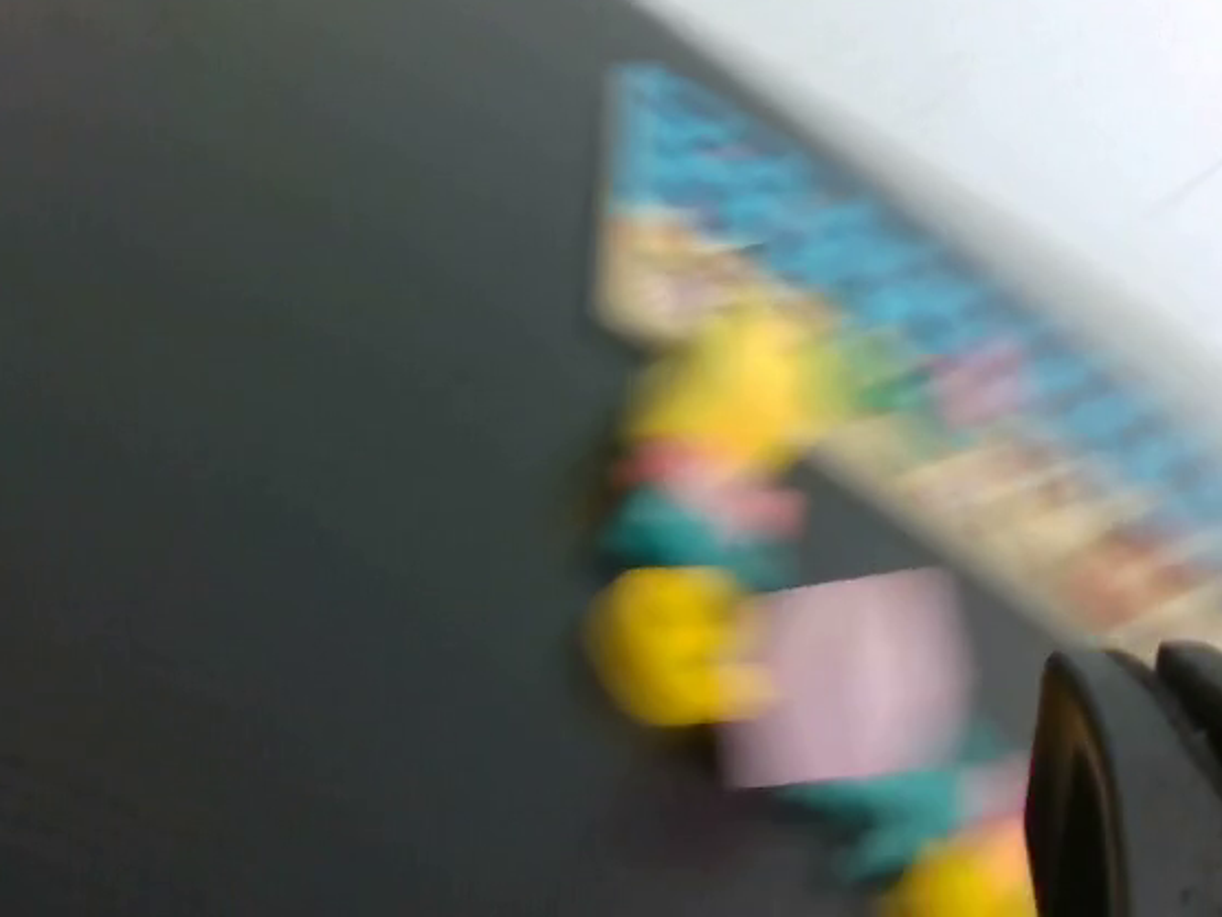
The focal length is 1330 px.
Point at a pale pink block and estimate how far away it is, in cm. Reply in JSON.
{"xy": [867, 665], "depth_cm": 33.2}
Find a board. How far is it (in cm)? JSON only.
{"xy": [990, 427], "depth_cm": 54.6}
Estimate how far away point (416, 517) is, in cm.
31.0
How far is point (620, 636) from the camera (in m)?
0.325
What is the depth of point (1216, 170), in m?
0.699
